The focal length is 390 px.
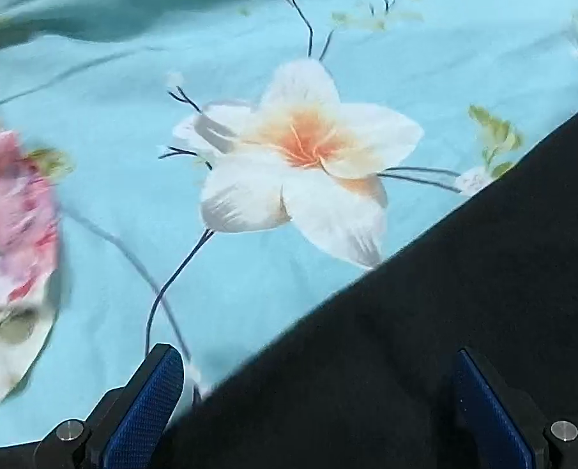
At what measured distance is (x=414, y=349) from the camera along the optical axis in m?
0.128

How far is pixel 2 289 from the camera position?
0.141 m

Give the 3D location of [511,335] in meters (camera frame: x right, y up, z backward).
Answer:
(0.083, -0.038, -0.127)

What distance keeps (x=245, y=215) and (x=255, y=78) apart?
7.9cm

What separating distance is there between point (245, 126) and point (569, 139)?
0.163 meters

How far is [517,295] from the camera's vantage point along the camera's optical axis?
0.437ft

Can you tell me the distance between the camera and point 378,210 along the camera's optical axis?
16.7 centimetres

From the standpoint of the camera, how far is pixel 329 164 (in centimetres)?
17.7

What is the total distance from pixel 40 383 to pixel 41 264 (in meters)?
0.050

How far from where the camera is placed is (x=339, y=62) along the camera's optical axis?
0.200 meters

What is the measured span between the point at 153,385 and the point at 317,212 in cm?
10.0

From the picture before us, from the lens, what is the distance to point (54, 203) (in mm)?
158

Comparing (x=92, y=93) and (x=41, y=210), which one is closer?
(x=41, y=210)

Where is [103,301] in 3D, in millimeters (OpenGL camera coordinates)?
(-75, -27, -146)

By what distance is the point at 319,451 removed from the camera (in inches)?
4.52

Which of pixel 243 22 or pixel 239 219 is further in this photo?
pixel 243 22

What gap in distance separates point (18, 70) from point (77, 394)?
7.06 inches

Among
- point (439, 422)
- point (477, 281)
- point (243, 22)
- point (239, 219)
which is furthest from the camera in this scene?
point (243, 22)

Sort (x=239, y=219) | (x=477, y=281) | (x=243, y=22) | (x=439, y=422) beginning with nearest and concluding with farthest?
(x=439, y=422), (x=477, y=281), (x=239, y=219), (x=243, y=22)

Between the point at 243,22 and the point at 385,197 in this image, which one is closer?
the point at 385,197

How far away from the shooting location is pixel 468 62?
19.5 centimetres

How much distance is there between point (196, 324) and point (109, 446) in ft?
0.251

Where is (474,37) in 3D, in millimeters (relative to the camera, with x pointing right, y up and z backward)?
(113, 124, -203)
